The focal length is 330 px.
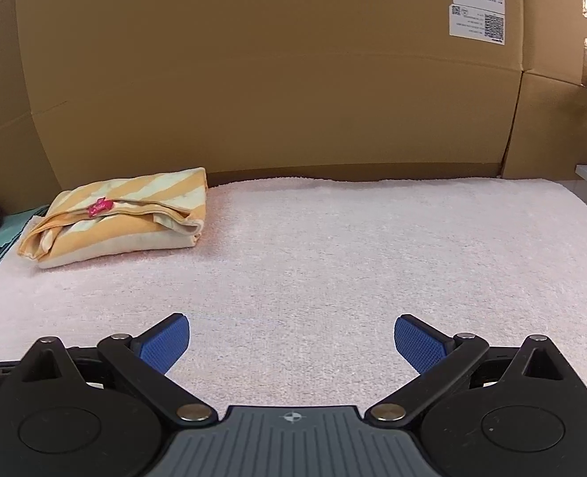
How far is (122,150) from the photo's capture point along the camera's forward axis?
38.5cm

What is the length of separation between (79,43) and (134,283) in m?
0.306

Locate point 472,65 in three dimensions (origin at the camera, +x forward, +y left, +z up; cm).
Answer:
(31.1, -21.4, 20.6)

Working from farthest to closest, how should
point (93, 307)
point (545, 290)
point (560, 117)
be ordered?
point (560, 117), point (93, 307), point (545, 290)

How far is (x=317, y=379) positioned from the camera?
0.611ft

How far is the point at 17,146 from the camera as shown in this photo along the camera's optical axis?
1.294 ft

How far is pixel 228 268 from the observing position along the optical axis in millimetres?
285

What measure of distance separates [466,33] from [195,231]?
0.370 m

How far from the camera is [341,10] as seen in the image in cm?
28.6

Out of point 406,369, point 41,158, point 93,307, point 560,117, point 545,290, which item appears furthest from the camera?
point 41,158

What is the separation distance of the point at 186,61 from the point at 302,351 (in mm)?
322

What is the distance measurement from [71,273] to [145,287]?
0.110 m

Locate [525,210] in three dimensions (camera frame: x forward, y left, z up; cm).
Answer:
(31.5, -27.1, 3.2)

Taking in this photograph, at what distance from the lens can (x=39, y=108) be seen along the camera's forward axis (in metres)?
0.333

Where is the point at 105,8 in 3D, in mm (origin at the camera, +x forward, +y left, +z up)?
(268, 221, 269)

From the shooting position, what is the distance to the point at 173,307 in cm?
24.8

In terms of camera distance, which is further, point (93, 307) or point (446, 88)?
point (446, 88)

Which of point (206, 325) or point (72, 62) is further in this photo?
point (72, 62)

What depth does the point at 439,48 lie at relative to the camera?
303 millimetres

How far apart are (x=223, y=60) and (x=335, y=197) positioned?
0.201 m

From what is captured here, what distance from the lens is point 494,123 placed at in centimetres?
35.7

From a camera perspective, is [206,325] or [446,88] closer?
[206,325]

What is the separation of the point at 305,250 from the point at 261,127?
17.0cm
